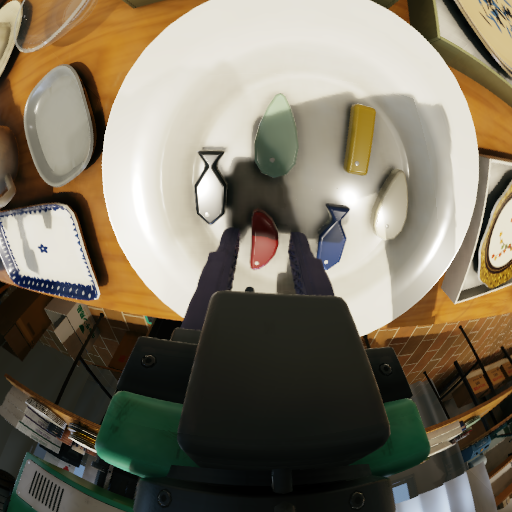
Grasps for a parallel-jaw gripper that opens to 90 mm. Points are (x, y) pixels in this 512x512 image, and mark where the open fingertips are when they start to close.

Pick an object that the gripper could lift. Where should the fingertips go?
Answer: [[236, 236], [293, 240]]

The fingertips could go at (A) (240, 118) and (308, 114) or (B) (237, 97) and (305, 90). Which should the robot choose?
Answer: A

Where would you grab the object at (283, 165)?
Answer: [[237, 136], [313, 137]]

